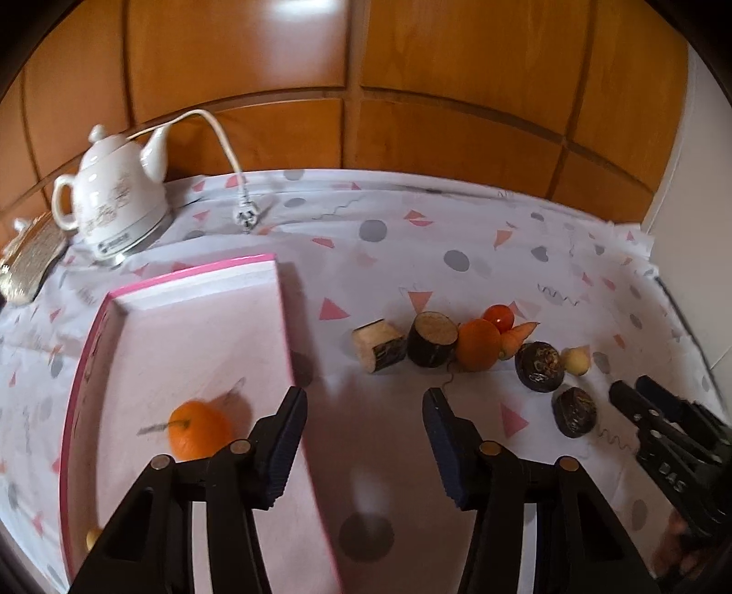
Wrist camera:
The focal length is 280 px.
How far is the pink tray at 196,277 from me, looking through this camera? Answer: The pink tray at 196,277 sits about 21.9 centimeters away.
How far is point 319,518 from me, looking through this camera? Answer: Point 319,518 sits about 12.4 centimeters away.
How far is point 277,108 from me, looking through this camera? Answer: Point 277,108 sits about 30.7 centimeters away.
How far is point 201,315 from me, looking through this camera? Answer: Point 201,315 sits about 21.2 centimeters away.
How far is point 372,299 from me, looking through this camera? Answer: Point 372,299 sits about 24.3 centimeters away.
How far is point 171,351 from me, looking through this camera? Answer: Point 171,351 sits about 18.6 centimeters away.
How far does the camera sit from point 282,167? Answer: The depth is 38.1 centimeters.
